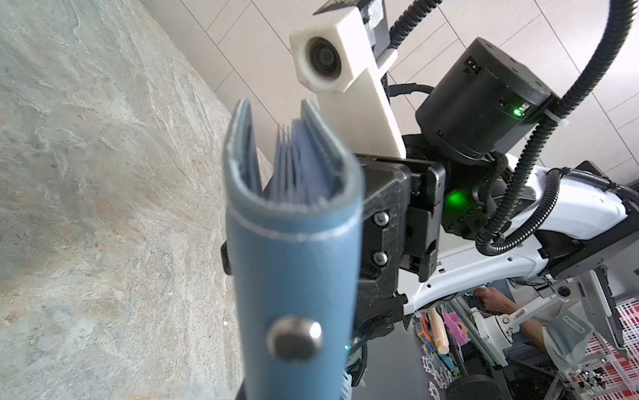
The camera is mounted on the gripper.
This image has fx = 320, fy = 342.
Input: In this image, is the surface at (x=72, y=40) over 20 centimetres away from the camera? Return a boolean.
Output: True
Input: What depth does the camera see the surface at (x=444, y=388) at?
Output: The depth is 81.3 centimetres.
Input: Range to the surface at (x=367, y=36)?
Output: 15.9 centimetres.
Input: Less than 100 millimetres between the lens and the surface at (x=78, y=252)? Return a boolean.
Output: False
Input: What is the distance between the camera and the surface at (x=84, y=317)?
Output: 27.0 centimetres.
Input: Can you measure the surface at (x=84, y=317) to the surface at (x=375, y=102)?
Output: Estimated: 30.1 centimetres.
